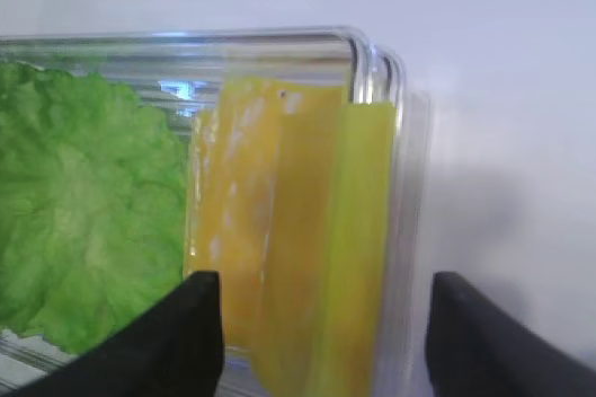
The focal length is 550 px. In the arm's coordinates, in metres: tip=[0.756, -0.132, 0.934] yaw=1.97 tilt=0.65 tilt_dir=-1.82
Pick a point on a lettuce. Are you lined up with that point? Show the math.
Lettuce: pixel (73, 166)
Going straight down, the gripper lands at: (339, 307)
Error right in the image ≈ -0.156 m
Error up in the image ≈ 0.037 m
Image right, in the arm's axes = (cos(yaw), sin(yaw)) = (cos(1.97), sin(1.97)) = (-0.389, 0.921)
Image up, in the arm's axes = (-sin(yaw), cos(yaw)) = (-0.921, -0.389)
Move = error right × image right + error up × image up = -0.156 × (-0.389, 0.921) + 0.037 × (-0.921, -0.389) = (0.027, -0.158) m
New position = tip + move = (0.756, -0.132) + (0.027, -0.158) = (0.783, -0.290) m
Length of the move = √(0.027² + (-0.158)²) = 0.160 m
Lined up (within 0.02 m)? 0.160 ≥ 0.02, so no
